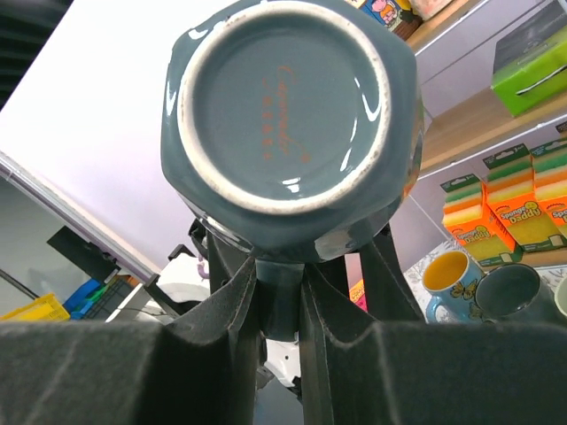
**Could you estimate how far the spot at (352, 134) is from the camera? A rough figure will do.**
8 cm

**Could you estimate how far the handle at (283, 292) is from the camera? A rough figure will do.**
11 cm

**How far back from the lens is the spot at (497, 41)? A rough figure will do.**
55 cm

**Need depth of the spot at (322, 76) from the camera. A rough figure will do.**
9 cm

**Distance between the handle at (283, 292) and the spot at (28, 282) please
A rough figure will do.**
346 cm

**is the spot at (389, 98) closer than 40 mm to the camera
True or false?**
False

